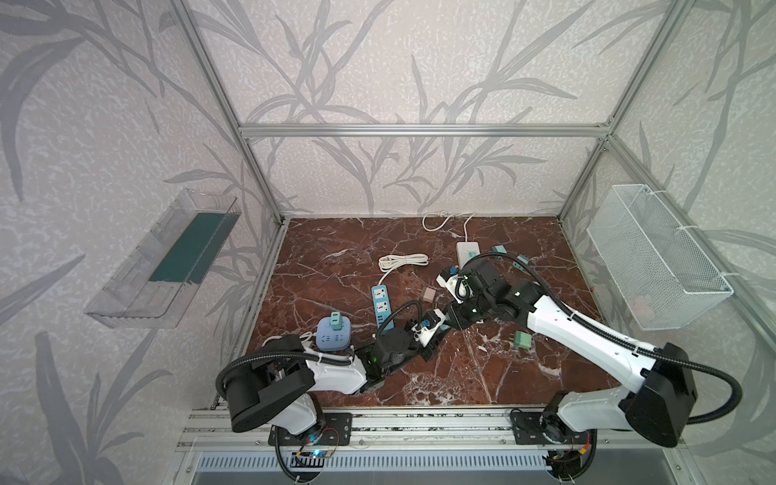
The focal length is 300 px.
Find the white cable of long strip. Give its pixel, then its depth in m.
(472, 214), 1.256 m
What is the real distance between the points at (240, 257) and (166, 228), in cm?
33.4
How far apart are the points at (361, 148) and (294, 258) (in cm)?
47.7
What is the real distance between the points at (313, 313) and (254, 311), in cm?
20.9
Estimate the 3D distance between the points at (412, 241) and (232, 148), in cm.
69.4
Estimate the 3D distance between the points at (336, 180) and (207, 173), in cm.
42.3
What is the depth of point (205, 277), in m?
0.67
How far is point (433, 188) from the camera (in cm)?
119.3
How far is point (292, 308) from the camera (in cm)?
98.4
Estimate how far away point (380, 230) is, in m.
1.21
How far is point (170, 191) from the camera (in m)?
0.72
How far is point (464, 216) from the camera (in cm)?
126.9
